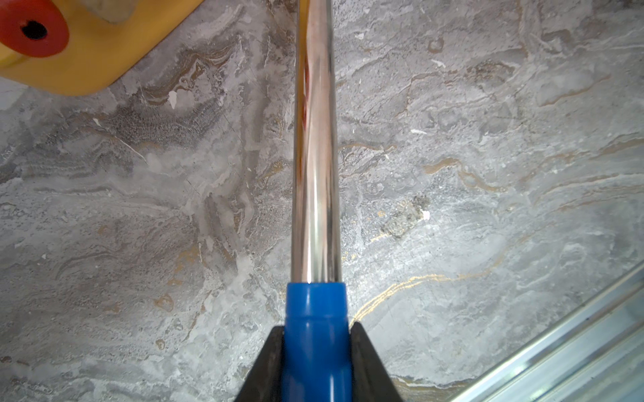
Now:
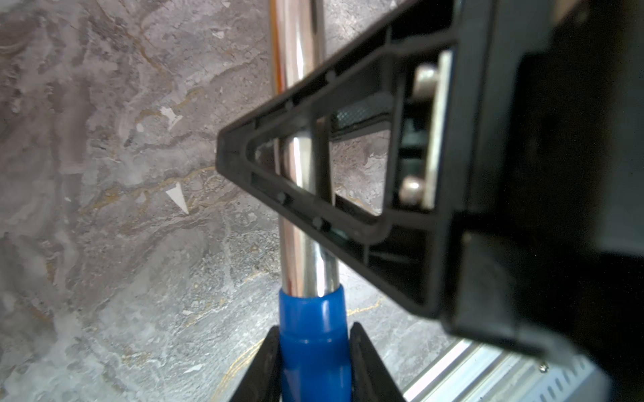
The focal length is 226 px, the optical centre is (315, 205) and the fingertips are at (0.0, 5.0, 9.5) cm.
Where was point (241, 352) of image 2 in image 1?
[366, 301]
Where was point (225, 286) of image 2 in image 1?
[357, 244]
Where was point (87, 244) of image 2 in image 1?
[260, 204]
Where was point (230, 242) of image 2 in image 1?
[362, 207]
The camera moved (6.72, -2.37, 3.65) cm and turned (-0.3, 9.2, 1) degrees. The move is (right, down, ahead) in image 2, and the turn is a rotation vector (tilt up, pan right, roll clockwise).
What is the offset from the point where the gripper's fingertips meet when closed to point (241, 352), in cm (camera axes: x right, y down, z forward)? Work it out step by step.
Same point in image 1: (366, 301)
Lens distortion: small
With the camera's turn undone = (366, 301) rotated by (0.3, -9.2, -1) degrees = (330, 297)
Disparity in x = 330 - 241 = 89 px
Pixels from centre = 330 - 315 = 15 px
Depth = (focal length × move right - pixels from centre × move ahead) / disparity = (226 × 6.72 - 15 × 3.65) / 89 = (1518.72 - 54.75) / 89 = 1463.97 / 89 = 16.4 cm
Right of the camera ≈ -5.4 cm
Down from the camera ≈ 10.0 cm
Offset = (right, down, depth) - fingertips = (-5.4, 10.0, 16.4) - (0.0, 5.0, 9.5) = (-5.4, 5.0, 6.9) cm
If I closed now, would that point be between the fingertips? no
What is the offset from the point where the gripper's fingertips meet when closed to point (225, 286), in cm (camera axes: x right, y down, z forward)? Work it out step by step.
Same point in image 1: (357, 244)
Lens distortion: small
With the camera's turn undone = (357, 244) rotated by (0.3, -9.2, -1) degrees = (321, 242)
Disparity in x = 321 - 225 = 96 px
Pixels from centre = 321 - 315 = 6 px
Depth = (focal length × move right - pixels from centre × move ahead) / disparity = (226 × 6.72 - 6 × 3.65) / 96 = (1518.72 - 21.9) / 96 = 1496.82 / 96 = 15.6 cm
Right of the camera ≈ -6.2 cm
Down from the camera ≈ 5.2 cm
Offset = (right, down, depth) - fingertips = (-6.2, 5.2, 15.6) - (0.0, 5.0, 9.5) = (-6.2, 0.2, 6.1) cm
If I closed now, would that point be between the fingertips? no
